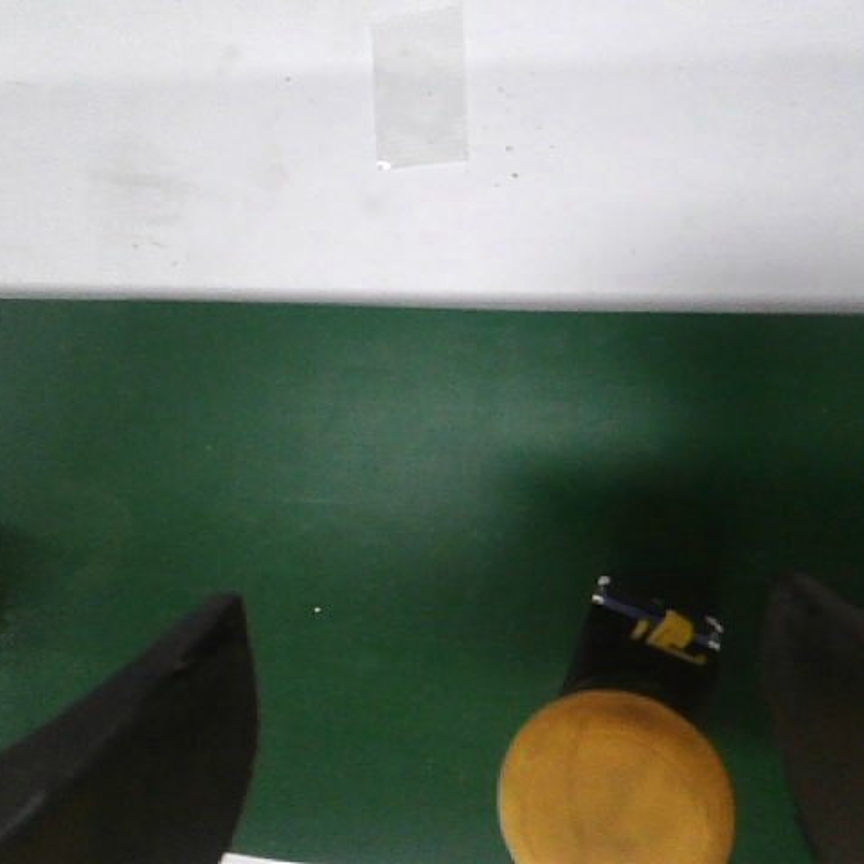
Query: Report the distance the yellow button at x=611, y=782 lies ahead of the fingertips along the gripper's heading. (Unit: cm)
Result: approximately 1.7 centimetres
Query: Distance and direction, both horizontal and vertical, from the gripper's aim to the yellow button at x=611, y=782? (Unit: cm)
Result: 1.5 centimetres right, 3.7 centimetres down
